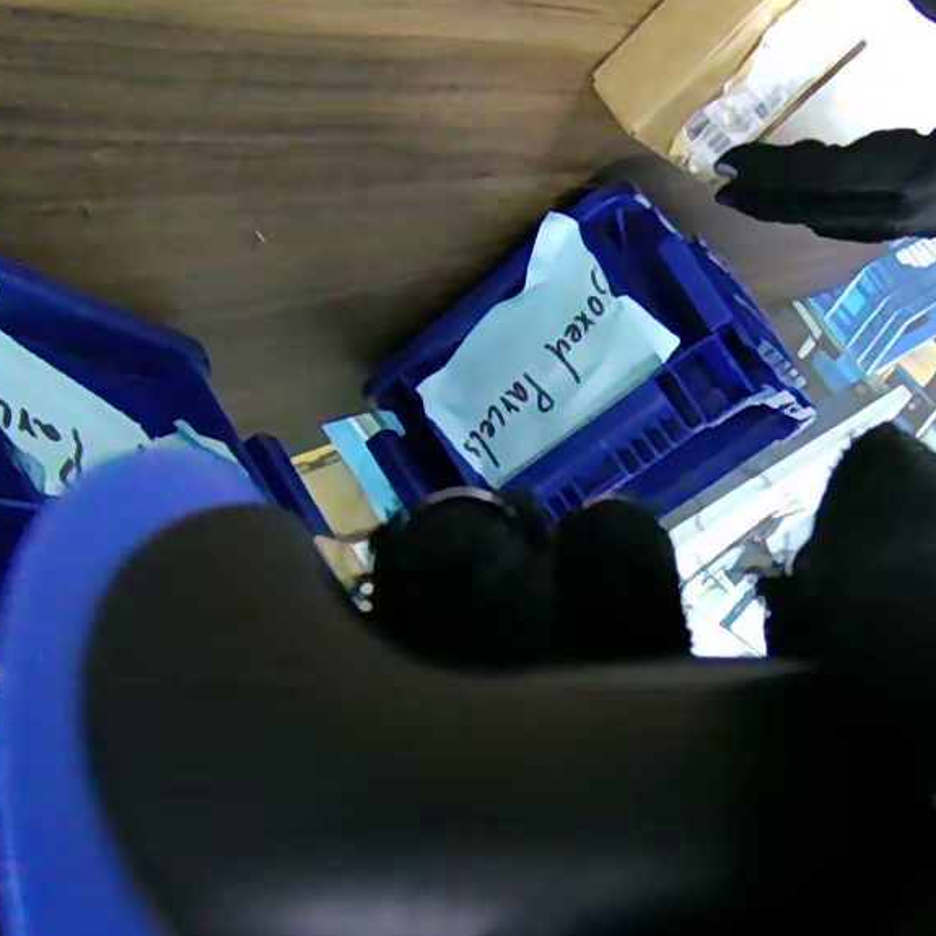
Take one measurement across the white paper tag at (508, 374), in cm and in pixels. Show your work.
Actual span ≈ 12.6 cm
Edge pixels: (441, 434), (609, 287)
Span in pixels = sqrt((609 - 441)^2 + (434 - 287)^2) = 223 px
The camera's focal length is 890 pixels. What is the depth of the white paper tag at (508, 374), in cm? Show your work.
Distance = focal length * actual span / span in pixels = 890 * 12.6 / 223 = 50.3 cm
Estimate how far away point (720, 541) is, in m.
0.830
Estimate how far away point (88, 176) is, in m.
0.279
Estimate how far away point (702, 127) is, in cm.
42.5
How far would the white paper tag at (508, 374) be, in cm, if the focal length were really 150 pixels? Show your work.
Distance = focal length * actual span / span in pixels = 150 * 12.6 / 223 = 8.5 cm
